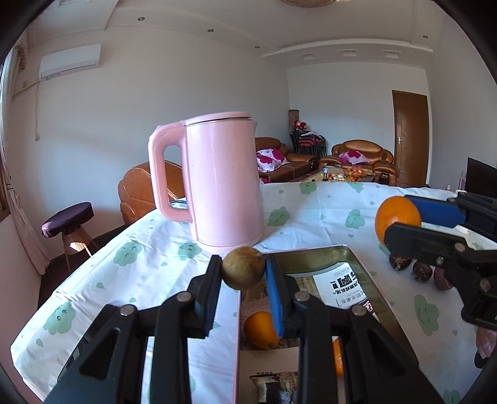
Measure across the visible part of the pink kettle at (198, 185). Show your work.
True size ≈ 17.8 cm
Edges: (152, 189), (259, 180)
Size in pixels = √((259 - 152)² + (189 - 180)²) = 107 px
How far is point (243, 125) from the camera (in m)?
0.268
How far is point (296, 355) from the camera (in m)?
0.141
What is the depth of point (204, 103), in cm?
249.3
